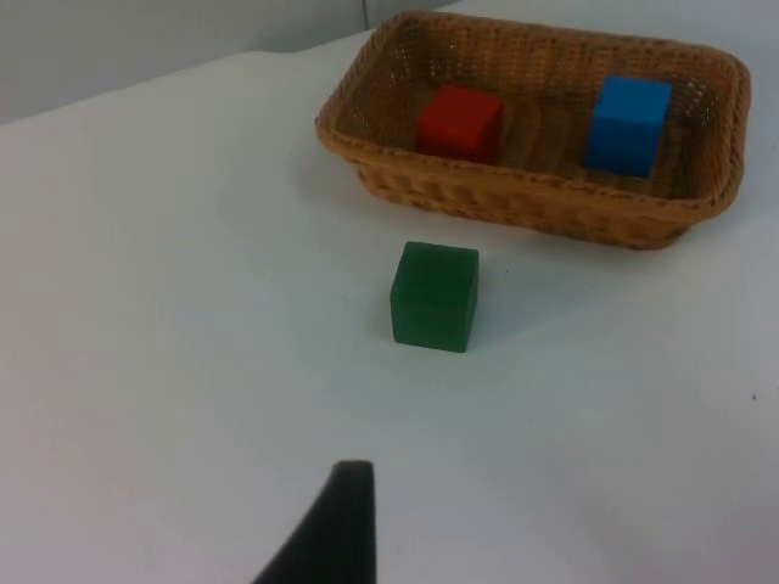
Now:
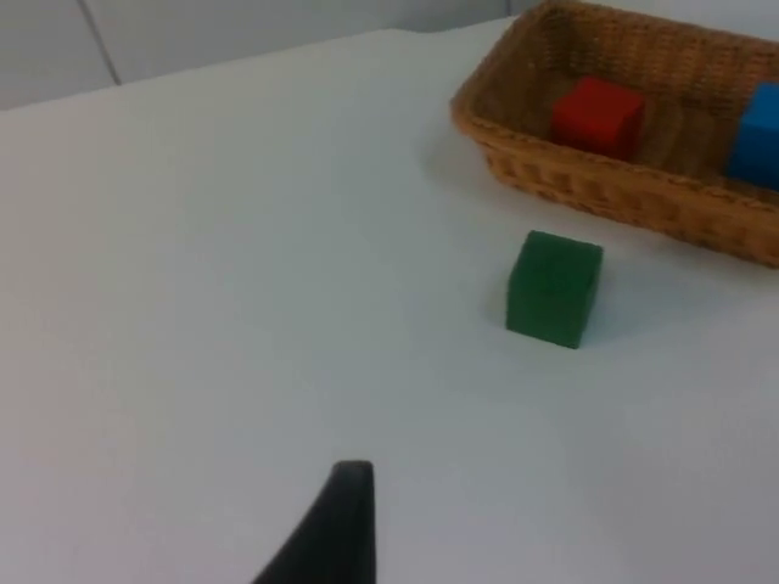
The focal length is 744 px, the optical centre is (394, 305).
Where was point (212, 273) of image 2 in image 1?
[85, 321]
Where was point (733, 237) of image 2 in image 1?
[598, 227]
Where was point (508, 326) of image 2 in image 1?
[395, 339]
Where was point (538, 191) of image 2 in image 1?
[412, 201]
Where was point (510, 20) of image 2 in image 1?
[368, 33]
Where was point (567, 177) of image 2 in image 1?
[437, 184]
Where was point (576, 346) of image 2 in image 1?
[464, 350]
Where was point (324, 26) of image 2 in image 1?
[180, 53]
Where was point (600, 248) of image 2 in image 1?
[475, 252]
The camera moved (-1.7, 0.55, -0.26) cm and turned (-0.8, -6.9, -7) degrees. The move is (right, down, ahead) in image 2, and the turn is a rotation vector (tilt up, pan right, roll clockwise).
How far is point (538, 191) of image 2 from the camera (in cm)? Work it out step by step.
In image 1: (412, 201)
Lens distortion: small
With the camera's turn undone = (412, 201) rotated by (0.8, 6.9, 7) degrees = (516, 198)
Parallax in x = 516 - 538 = -22 px
Pixels from centre = 516 - 394 = 122 px
Depth = (focal length * move right - pixels from centre * move ahead) / parallax = (744 * (-1.7) - 122 * (-0.26)) / (-22) = (-1264.8 - (-31.72)) / (-22) = -1233.08 / (-22) = 56.0 cm
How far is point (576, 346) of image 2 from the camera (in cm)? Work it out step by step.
In image 1: (464, 350)
Lens distortion: small
With the camera's turn undone = (464, 350) rotated by (0.8, 6.9, 7) degrees = (550, 354)
Parallax in x = 550 - 576 = -26 px
Pixels from centre = 550 - 394 = 156 px
Depth = (focal length * move right - pixels from centre * move ahead) / parallax = (744 * (-1.7) - 156 * (-0.26)) / (-26) = (-1264.8 - (-40.56)) / (-26) = -1224.24 / (-26) = 47.1 cm
